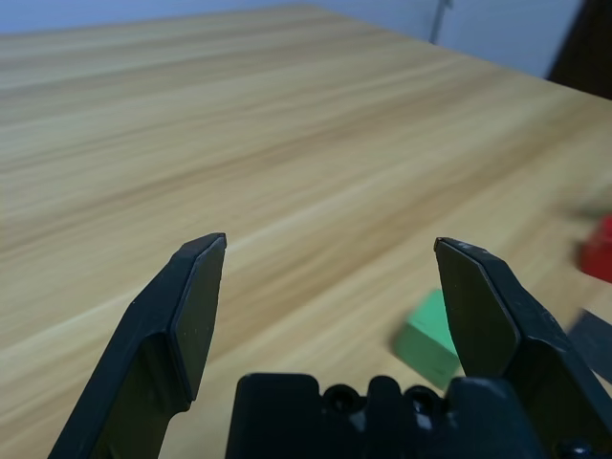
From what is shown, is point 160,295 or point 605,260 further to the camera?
point 605,260

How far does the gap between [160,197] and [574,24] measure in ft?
5.60

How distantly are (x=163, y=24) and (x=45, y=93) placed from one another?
39.4 cm

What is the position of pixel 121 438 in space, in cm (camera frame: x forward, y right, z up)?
(6.4, -3.1, -3.5)

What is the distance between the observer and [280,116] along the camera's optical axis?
0.52 metres

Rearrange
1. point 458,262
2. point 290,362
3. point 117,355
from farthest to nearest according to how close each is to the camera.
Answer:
point 290,362
point 458,262
point 117,355

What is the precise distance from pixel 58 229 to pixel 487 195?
41.6 cm

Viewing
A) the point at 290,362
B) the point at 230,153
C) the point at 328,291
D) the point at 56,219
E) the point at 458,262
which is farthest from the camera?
the point at 230,153

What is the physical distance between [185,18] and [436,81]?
57.5 cm

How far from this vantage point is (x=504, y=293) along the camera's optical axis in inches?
3.38

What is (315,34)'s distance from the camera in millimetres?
843

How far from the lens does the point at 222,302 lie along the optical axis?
0.28 metres

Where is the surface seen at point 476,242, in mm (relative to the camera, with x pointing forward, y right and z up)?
(345, 157, -9)

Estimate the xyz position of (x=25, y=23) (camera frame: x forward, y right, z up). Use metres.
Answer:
(0.697, -0.519, 0.389)

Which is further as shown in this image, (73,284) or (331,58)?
(331,58)

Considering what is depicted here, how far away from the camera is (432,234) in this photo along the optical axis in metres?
0.35

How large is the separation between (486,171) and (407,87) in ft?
0.85

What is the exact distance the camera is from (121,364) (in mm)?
67

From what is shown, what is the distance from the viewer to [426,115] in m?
0.55

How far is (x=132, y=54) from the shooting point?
673mm

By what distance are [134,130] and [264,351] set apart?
1.144 feet

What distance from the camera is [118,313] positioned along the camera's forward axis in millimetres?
262
